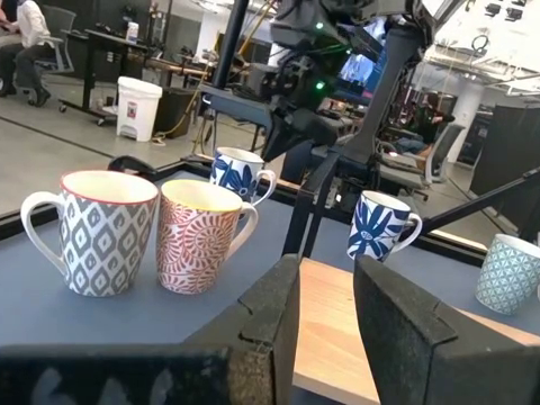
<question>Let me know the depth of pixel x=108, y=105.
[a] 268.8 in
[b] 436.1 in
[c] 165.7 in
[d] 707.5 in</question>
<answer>c</answer>
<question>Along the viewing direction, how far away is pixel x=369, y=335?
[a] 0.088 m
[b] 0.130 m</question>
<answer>a</answer>
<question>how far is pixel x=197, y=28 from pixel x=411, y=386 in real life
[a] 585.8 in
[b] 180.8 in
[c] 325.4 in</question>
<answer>b</answer>
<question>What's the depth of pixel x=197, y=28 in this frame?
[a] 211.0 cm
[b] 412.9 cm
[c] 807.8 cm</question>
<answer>b</answer>
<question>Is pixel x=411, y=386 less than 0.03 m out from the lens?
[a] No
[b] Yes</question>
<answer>a</answer>
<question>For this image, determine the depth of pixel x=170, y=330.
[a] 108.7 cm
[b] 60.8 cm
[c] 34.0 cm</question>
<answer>c</answer>
